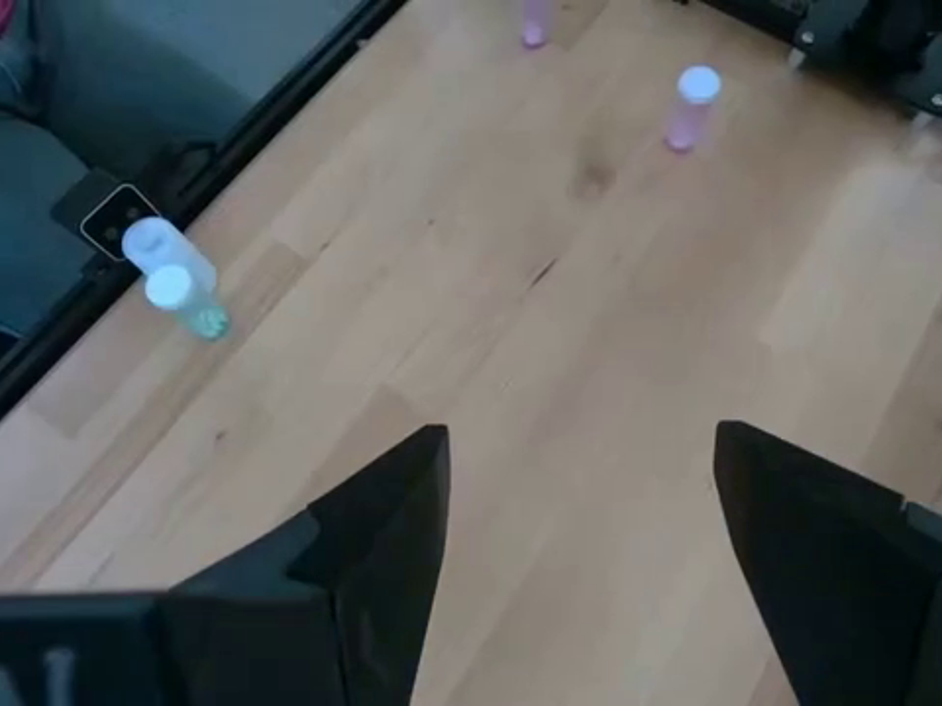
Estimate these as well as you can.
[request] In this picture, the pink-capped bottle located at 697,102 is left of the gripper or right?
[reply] right
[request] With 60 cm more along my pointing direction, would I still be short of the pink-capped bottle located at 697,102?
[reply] nope
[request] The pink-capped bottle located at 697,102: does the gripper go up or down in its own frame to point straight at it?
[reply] up
